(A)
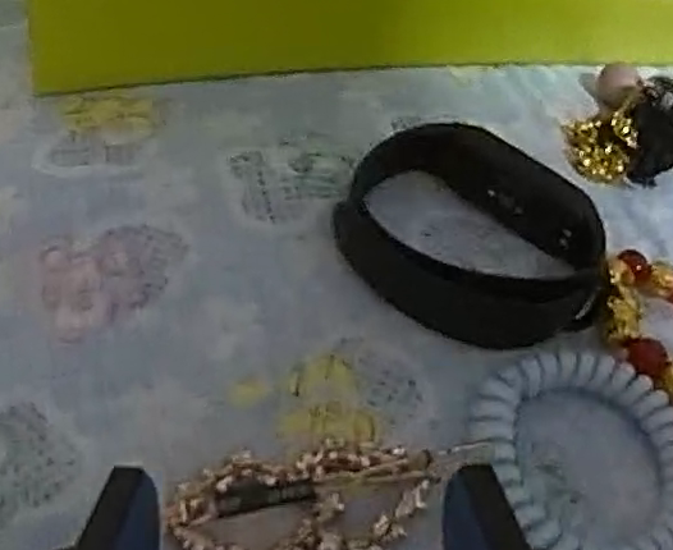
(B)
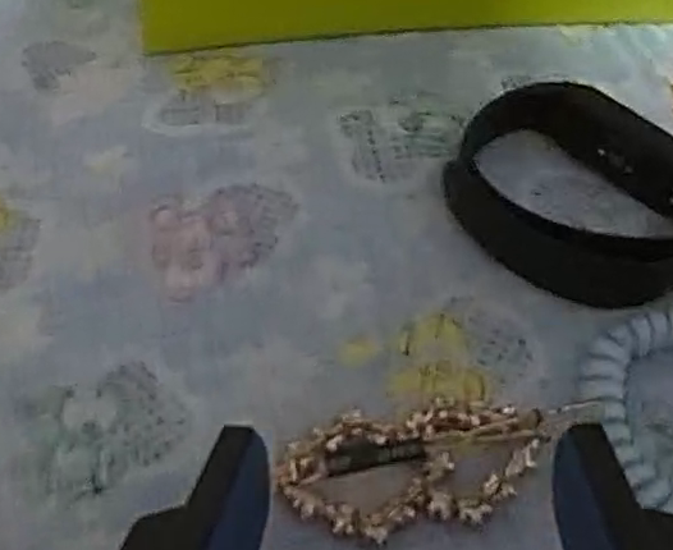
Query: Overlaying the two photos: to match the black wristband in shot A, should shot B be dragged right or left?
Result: left
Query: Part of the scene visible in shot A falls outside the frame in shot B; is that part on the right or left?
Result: right
